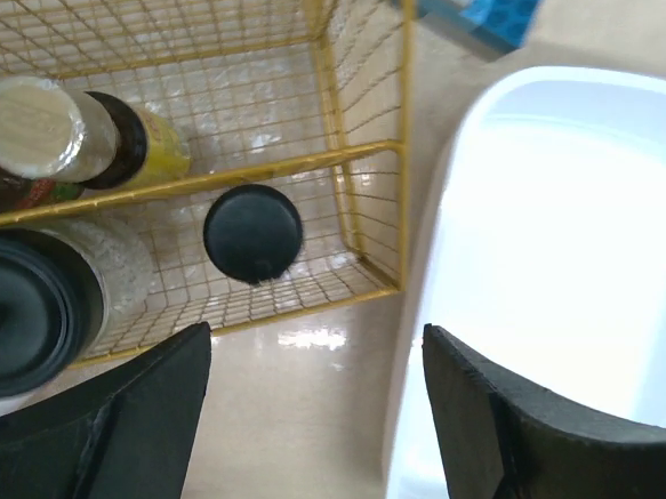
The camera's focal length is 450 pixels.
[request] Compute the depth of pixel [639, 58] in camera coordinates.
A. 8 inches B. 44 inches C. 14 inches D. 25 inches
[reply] C.
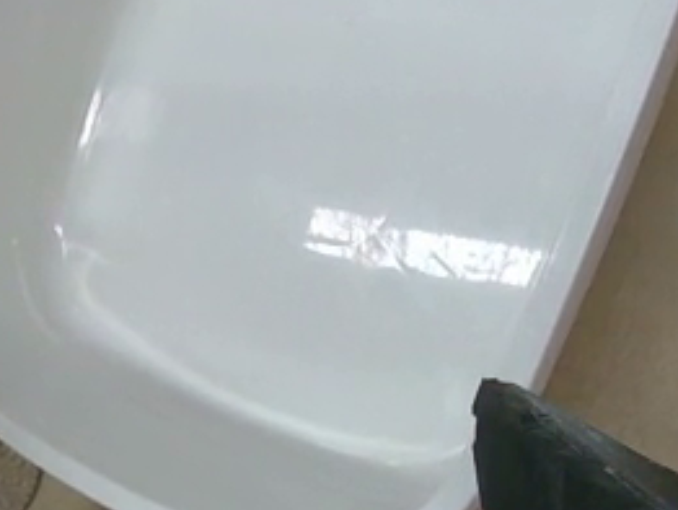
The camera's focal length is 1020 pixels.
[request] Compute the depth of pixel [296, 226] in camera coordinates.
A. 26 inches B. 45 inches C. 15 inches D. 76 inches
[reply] C.
